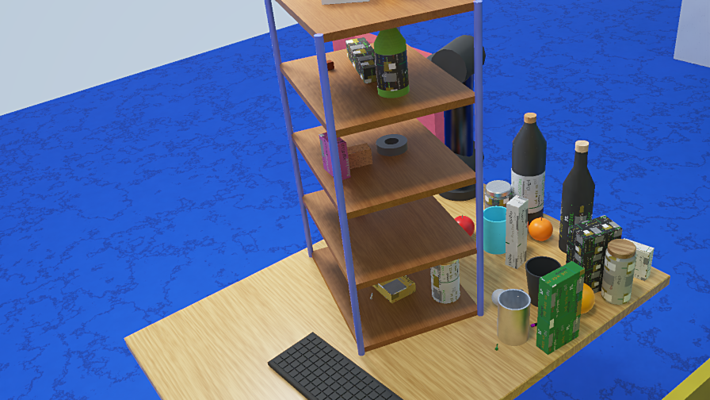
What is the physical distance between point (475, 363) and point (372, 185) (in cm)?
44.3

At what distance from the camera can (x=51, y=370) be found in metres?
2.614

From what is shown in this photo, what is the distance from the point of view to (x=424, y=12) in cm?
116.6

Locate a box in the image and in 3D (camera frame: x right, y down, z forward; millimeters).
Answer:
(359, 155), at (9, -94, 1445)

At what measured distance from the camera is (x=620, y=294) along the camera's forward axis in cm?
152.4

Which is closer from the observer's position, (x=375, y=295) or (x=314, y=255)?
(x=375, y=295)

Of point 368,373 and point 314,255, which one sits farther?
point 314,255

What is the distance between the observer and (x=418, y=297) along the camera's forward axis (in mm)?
1619

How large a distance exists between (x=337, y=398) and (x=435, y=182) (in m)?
0.484

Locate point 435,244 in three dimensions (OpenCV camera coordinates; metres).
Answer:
(0.178, 0.099, 1.491)

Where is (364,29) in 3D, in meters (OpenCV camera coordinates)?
(0.017, -0.288, 1.143)

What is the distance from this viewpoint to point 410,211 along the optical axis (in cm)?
161.6

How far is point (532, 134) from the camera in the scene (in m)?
1.723

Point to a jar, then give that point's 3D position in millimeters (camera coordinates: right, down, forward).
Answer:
[618, 271], at (584, 159, 1492)

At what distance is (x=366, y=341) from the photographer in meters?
1.509

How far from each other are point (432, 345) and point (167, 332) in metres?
0.639

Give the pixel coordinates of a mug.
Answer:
(513,319)

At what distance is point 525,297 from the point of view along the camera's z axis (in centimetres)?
146.1

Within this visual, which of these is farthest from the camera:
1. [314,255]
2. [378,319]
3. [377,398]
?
[314,255]

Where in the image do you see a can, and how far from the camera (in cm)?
(445,282), 154.9 cm

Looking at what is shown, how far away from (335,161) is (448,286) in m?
0.488
